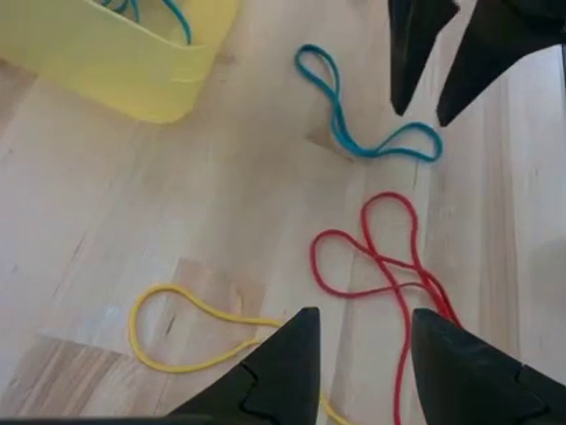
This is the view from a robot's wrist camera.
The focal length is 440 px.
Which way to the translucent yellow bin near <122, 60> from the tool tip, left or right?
Confirmed: left.
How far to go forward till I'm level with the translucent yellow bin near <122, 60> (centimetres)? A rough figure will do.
10 centimetres along the approach axis.
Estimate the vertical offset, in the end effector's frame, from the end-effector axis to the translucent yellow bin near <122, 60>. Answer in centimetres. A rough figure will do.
Move 7 centimetres up.
